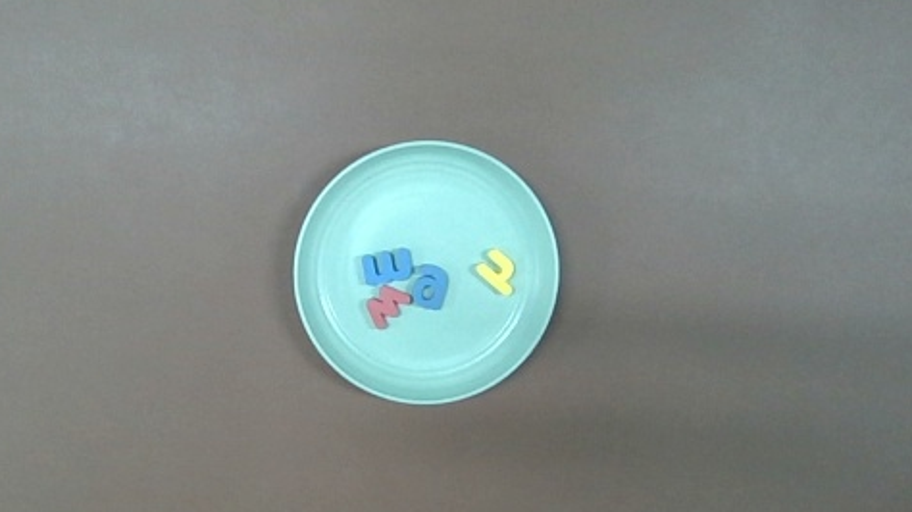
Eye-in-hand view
[INFO] the green plate at (435, 201) depth value (millimeters): 573
[INFO] the green plate at (435, 201) width across (millimeters): 198
